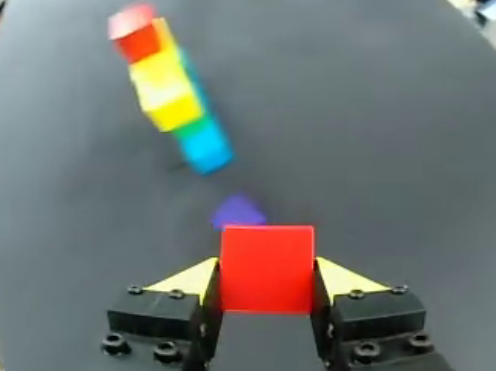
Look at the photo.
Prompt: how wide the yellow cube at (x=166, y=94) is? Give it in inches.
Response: 1.4 in.

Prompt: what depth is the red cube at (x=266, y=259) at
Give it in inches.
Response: 4.2 in.

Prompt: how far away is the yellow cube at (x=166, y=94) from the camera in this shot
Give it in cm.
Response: 21.0 cm.

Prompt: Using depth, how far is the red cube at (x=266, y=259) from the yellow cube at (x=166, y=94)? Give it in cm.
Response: 14.2 cm.

